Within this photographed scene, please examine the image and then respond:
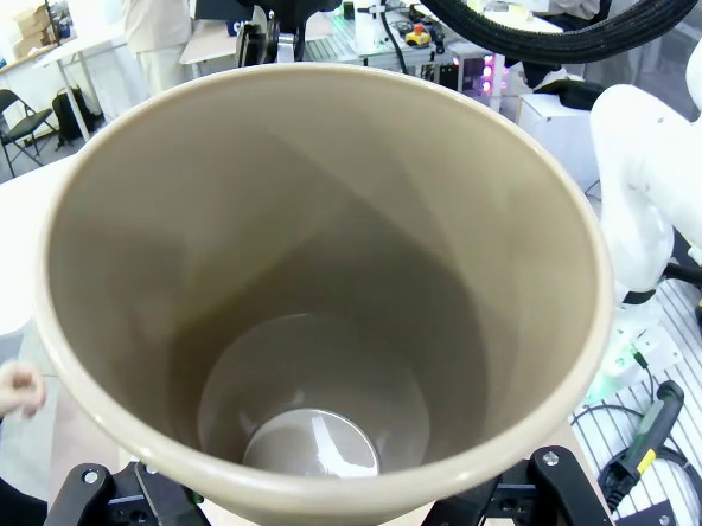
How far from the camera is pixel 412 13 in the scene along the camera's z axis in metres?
1.894

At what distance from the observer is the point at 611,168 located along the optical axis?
45.7 centimetres

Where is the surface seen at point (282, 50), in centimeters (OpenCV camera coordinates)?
(-3.8, -12.0, 22.1)

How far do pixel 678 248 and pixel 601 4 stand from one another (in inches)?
76.06

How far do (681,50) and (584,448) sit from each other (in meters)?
3.159

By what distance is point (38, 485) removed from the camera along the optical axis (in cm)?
113.2

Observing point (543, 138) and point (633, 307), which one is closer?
point (633, 307)

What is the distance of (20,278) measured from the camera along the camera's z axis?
0.640 meters

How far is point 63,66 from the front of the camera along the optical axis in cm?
237.0

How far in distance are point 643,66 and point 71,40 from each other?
14.421ft

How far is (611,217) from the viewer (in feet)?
1.564

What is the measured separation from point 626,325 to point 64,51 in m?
3.197

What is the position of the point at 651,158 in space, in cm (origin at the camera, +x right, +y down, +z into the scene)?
(33.2, -11.9, 38.6)

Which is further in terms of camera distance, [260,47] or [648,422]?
[648,422]

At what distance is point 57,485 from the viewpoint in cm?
36.7

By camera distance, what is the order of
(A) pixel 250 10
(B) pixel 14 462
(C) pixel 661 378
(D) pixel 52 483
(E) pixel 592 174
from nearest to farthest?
(A) pixel 250 10 → (D) pixel 52 483 → (C) pixel 661 378 → (B) pixel 14 462 → (E) pixel 592 174

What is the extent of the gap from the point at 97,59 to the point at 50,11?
592 mm

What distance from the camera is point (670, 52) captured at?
2.236m

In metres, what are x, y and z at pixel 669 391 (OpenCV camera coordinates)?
(0.482, 0.189, 0.503)

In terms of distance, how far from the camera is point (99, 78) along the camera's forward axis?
2.673 metres

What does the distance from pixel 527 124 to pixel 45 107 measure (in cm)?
362.7

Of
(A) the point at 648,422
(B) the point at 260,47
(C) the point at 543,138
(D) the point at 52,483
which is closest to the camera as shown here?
(B) the point at 260,47
